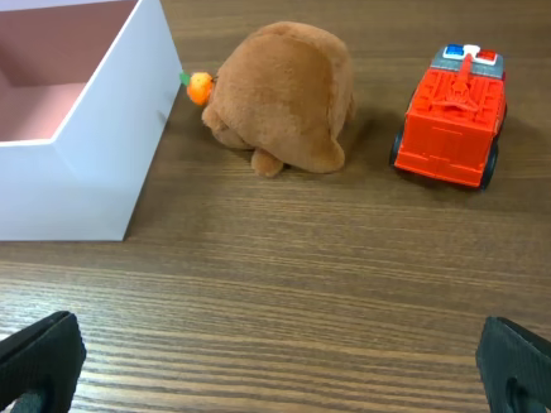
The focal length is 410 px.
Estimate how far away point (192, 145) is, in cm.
33.1
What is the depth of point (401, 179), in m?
0.283
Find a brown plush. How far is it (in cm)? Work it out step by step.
Pixel: (278, 110)
Edges: (265, 176), (297, 22)
Span in the image = √((297 − 265)² + (176 − 22)²) = 157 px
True span ≈ 10.6 cm
Distance from the camera = focal length × true span / span in the image = 410 × 10.6 / 157 = 27.7 cm
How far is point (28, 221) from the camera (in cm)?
26.3
